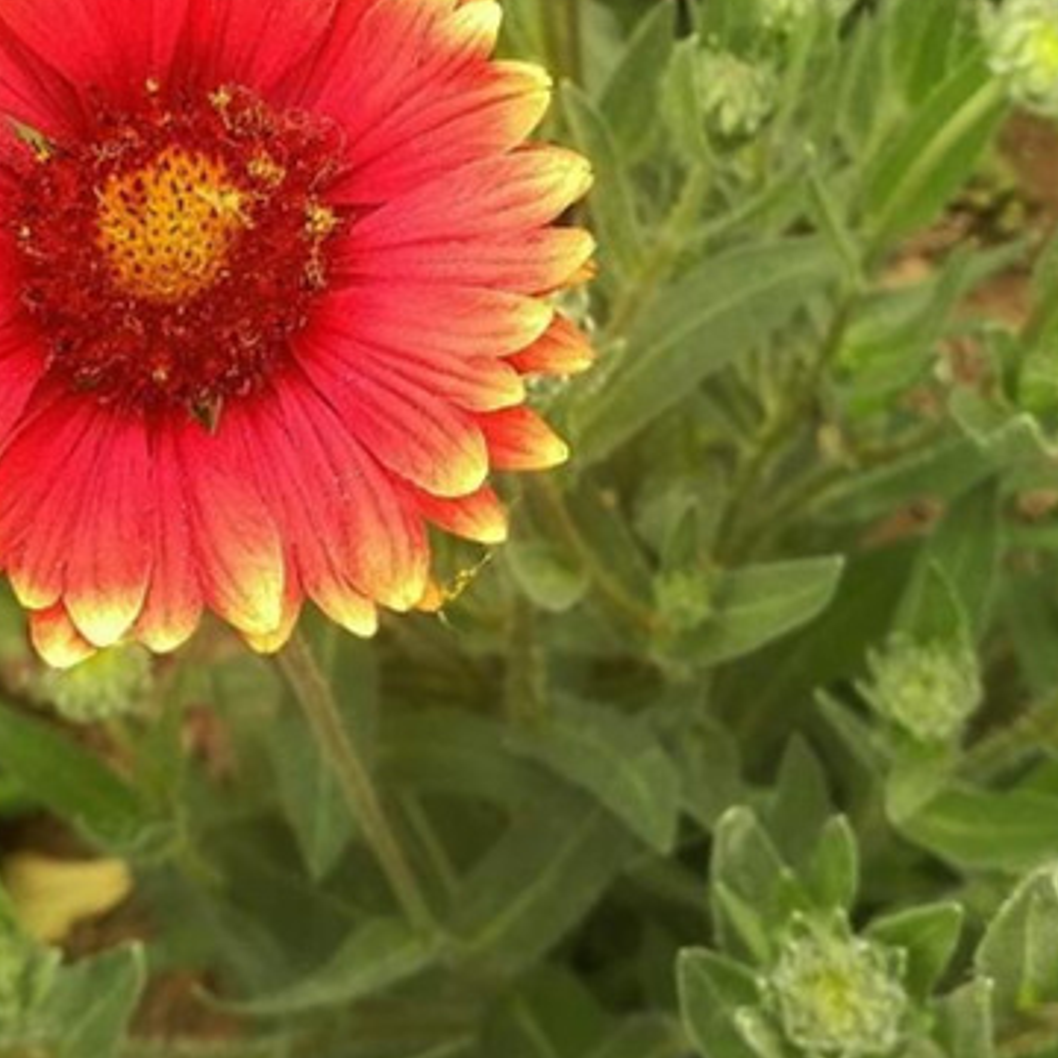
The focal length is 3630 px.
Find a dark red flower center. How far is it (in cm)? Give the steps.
Location: (177, 245)
Edge pixels: (60, 374), (301, 116)
Span in pixels = √((301 - 60)² + (374 - 116)²) = 353 px
True span ≈ 3.0 cm
Distance = focal length · true span / span in pixels = 3630 · 3.0 / 353 = 30.8 cm
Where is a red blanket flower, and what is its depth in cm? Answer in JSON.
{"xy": [171, 251], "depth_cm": 30.3}
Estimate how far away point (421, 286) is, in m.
0.291
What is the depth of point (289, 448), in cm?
29.2
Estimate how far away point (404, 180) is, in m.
0.296
